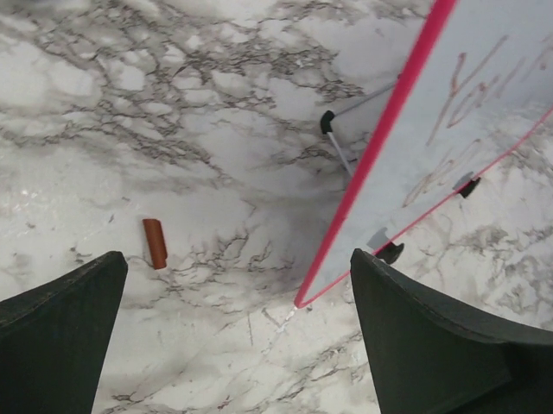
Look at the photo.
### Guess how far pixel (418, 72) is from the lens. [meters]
Approximately 0.141m

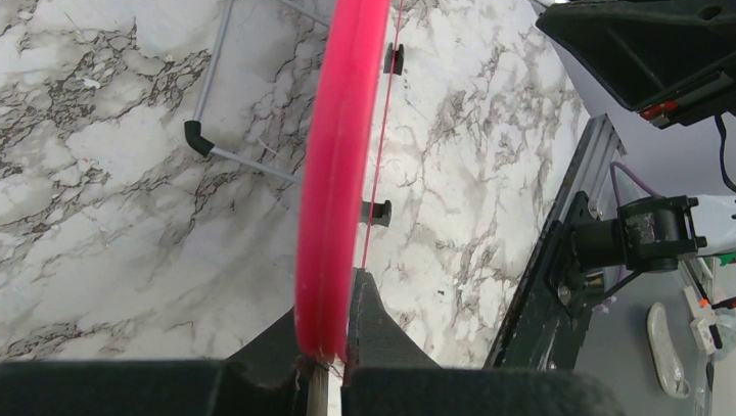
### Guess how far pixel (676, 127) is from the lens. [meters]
Approximately 0.754m

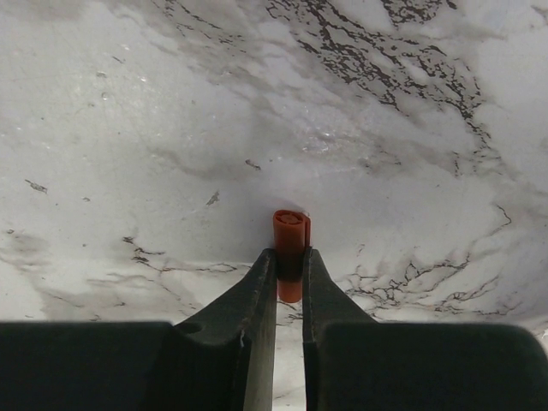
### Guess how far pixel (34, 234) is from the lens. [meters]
Approximately 0.136m

